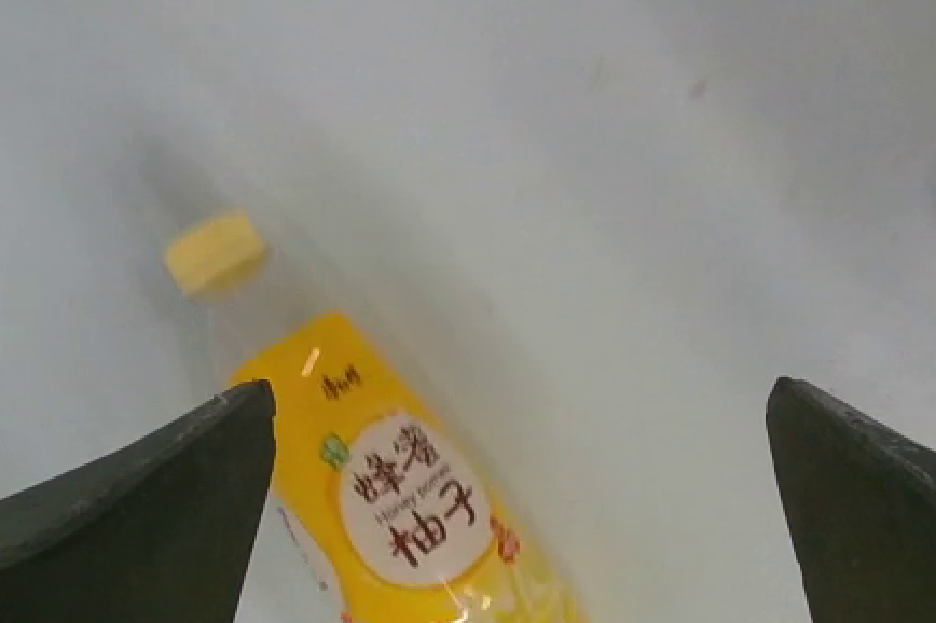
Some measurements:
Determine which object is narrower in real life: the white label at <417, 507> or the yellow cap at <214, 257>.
the yellow cap
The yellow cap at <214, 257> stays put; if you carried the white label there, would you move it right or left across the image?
left
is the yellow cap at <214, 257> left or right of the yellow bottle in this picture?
left
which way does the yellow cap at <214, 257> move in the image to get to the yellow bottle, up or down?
down
